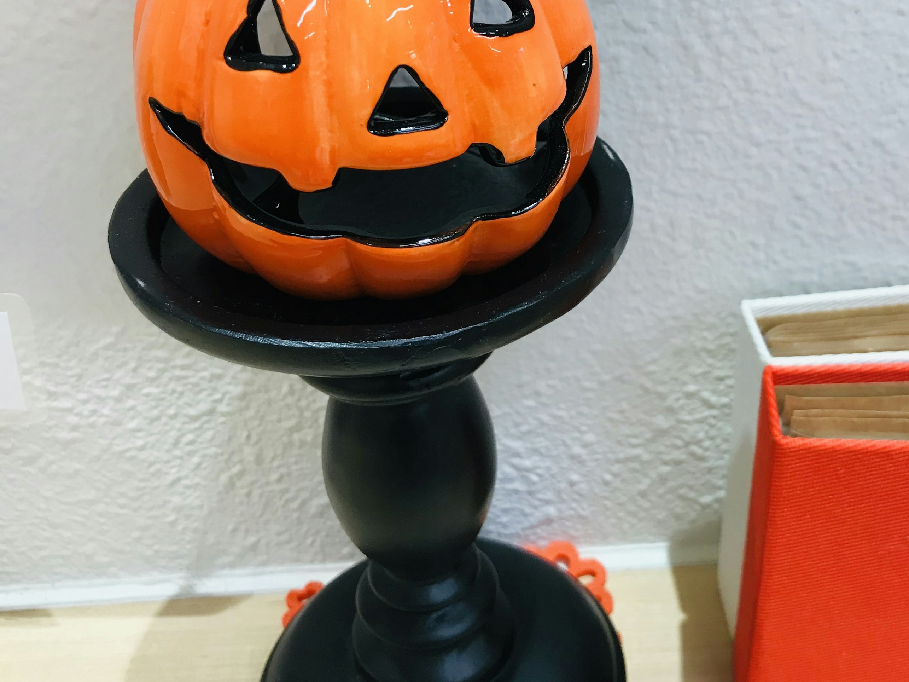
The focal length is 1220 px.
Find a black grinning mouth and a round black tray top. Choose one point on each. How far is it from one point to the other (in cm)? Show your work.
Black grinning mouth: pixel (397, 189), depth ≈ 31.4 cm
Round black tray top: pixel (370, 323), depth ≈ 28.2 cm
Difference in the image plane ≈ 3.2 cm
Depth difference = 31.4 - 28.2 = 3.2 cm
Total distance = √(difference in the image plane² + depth difference²) = √(3.2² + 3.2²) = 4.5 cm
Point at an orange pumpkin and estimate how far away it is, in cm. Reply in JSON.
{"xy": [362, 61], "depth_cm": 25.9}
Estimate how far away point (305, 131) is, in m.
0.262
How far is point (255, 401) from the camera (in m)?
0.428
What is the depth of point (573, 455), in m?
0.454
